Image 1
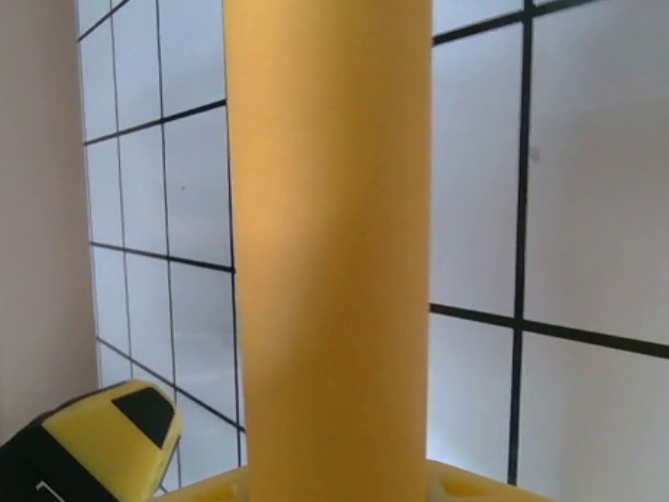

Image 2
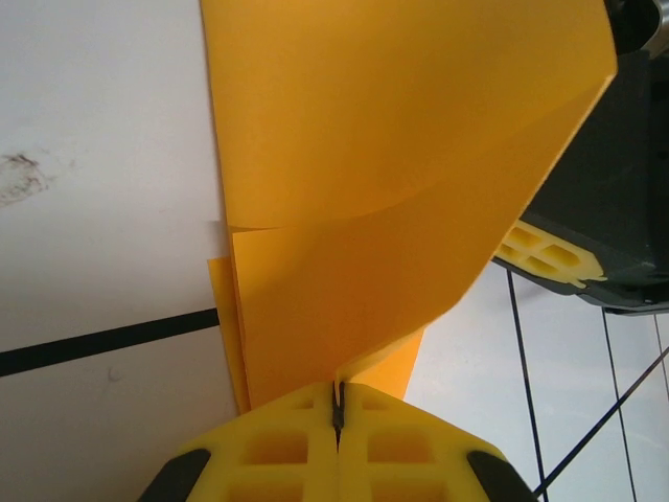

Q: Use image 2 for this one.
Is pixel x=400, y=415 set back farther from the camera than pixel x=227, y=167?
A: no
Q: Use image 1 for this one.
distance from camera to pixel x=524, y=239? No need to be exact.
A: about 190 millimetres
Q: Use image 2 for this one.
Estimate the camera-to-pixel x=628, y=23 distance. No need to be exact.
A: about 142 millimetres
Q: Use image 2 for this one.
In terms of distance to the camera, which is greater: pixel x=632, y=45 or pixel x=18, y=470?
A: pixel x=632, y=45
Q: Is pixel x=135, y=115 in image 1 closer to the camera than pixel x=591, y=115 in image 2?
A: no
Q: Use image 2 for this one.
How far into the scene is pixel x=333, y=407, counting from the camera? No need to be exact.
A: about 78 millimetres
